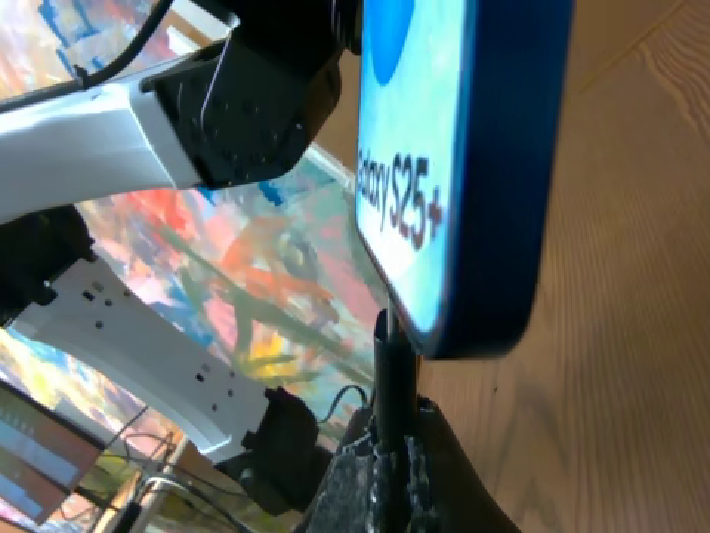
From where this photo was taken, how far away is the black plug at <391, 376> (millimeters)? 84 mm
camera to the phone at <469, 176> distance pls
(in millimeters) 33 mm
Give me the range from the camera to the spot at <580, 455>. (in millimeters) 325 mm
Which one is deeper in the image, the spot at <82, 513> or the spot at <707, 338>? The spot at <82, 513>
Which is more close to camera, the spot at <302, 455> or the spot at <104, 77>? The spot at <104, 77>
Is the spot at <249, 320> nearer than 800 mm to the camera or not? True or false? False
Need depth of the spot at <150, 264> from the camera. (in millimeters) 1213 mm
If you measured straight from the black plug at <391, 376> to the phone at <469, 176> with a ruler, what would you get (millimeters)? 57 mm
